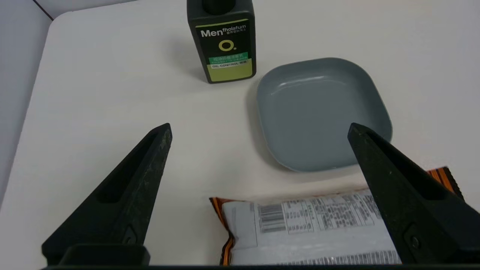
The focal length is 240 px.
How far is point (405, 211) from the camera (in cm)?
8.0
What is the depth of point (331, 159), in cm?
25.3
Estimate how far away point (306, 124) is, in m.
0.272
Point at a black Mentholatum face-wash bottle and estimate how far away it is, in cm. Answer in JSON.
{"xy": [220, 18], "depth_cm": 22.1}
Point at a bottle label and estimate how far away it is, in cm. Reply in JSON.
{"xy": [224, 36], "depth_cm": 24.0}
